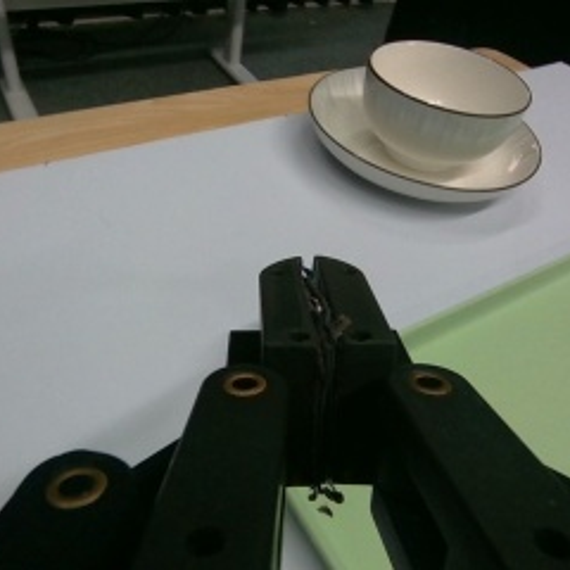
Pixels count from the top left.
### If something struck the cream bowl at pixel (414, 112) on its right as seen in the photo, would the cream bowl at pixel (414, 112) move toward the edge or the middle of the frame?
the middle

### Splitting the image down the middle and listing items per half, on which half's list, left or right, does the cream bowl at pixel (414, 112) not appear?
left

